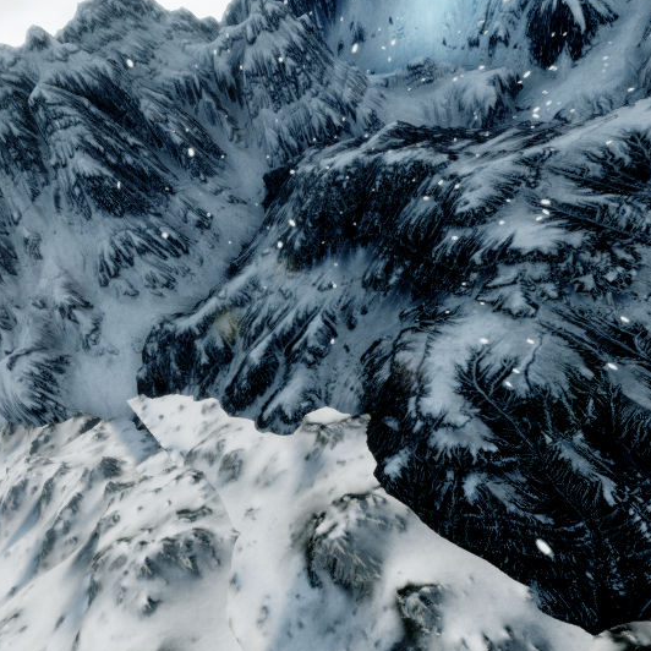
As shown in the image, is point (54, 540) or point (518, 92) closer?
point (54, 540)

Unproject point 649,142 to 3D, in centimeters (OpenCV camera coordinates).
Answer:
(527, -297, 682)

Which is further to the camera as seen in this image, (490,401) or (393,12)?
(393,12)

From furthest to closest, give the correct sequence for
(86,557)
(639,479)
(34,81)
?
(34,81) > (86,557) > (639,479)

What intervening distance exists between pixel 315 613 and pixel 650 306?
593 cm

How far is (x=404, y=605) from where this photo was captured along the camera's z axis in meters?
4.49

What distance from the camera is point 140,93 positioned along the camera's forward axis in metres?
15.3

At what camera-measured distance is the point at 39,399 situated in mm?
11870

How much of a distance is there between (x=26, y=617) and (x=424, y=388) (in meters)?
8.20

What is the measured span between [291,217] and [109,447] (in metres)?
8.65

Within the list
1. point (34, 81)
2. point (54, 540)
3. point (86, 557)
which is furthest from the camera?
point (34, 81)

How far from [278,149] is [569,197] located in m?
12.1

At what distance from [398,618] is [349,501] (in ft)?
4.96

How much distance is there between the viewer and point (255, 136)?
16.7 m

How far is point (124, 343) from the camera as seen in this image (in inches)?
505

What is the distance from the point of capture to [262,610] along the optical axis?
5407 mm

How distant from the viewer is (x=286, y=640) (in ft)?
16.4

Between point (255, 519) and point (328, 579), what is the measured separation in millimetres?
1936

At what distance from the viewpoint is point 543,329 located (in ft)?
18.2

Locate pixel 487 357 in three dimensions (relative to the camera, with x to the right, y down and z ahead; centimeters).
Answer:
(229, 47, 565)

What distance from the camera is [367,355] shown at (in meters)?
7.79

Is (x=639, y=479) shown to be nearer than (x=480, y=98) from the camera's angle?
Yes

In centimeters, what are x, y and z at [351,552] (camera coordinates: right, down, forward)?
(34, 302, 508)
